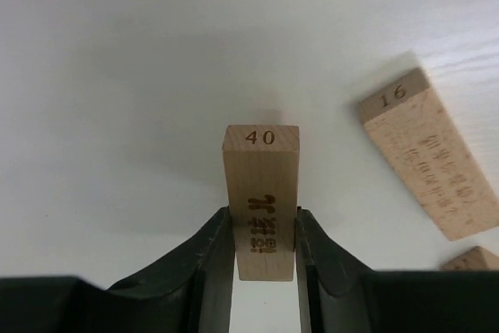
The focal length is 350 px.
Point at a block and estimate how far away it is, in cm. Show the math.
Location: (405, 118)
Edges: (403, 179), (464, 143)
Size in the image = √((464 − 403)² + (179 − 143)²) = 71 px
True size ≈ 2.4 cm
Distance from the camera = focal length × true size / size in the image = 350 × 2.4 / 71 = 11.8 cm
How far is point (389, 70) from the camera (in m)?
0.12
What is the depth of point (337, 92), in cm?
12.2
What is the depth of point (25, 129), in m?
0.15
